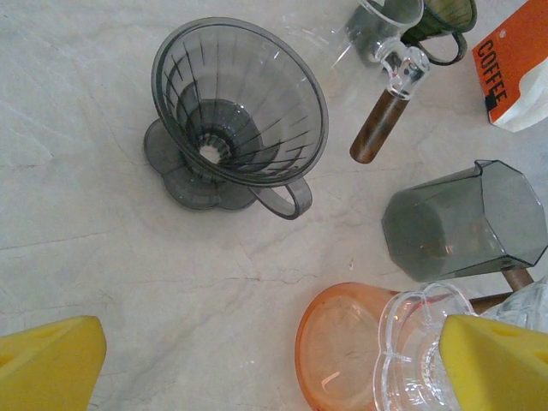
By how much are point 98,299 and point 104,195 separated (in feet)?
0.21

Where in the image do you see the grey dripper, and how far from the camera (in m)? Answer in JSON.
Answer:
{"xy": [235, 110], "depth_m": 0.240}

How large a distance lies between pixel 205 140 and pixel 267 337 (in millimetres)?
151

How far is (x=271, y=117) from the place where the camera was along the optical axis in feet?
0.76

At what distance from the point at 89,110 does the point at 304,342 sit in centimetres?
22.4

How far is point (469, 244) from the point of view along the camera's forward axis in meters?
0.25

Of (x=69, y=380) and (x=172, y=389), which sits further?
(x=172, y=389)

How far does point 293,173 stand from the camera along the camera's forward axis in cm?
19.1

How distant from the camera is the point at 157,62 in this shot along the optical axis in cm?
16.9

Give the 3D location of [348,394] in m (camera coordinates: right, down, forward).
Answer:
(0.061, 0.143, 0.254)

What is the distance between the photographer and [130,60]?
0.25 m

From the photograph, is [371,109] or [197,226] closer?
[197,226]

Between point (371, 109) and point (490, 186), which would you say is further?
point (371, 109)

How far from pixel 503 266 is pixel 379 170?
13.5 centimetres

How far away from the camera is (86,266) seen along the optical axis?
0.20m

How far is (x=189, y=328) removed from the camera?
218 mm

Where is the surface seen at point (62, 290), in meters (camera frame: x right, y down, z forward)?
(-0.120, 0.049, 0.193)

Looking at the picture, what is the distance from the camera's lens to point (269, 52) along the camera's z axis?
0.21m
